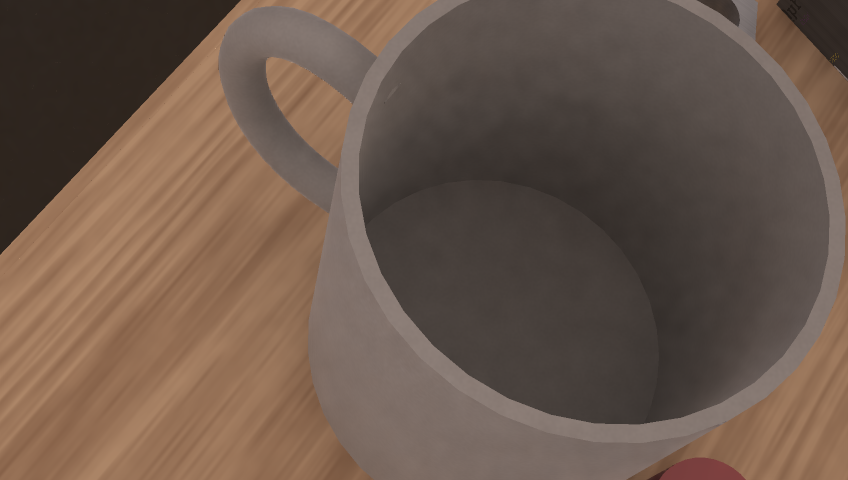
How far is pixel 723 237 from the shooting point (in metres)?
0.253

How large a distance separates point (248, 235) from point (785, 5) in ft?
0.551

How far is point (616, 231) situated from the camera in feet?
0.975

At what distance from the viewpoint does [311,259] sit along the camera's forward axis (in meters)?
0.292

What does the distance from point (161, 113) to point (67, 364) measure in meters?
0.069

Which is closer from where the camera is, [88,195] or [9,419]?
[9,419]

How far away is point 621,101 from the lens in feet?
0.835

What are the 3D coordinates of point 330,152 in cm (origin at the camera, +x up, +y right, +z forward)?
(2.3, -2.4, 30.3)

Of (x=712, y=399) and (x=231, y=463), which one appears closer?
(x=712, y=399)

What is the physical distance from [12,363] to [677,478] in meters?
0.151

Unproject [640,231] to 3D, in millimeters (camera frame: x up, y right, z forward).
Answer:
(2, 53, 288)

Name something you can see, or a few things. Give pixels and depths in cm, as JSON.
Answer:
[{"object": "mug", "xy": [549, 230], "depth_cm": 30.0}]

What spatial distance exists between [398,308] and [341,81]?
0.052 meters

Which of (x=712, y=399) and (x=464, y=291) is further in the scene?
(x=464, y=291)

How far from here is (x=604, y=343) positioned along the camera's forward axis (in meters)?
0.291

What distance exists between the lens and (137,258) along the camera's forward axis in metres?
0.285

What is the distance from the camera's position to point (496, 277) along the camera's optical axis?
0.961ft

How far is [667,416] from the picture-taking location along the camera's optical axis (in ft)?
0.864
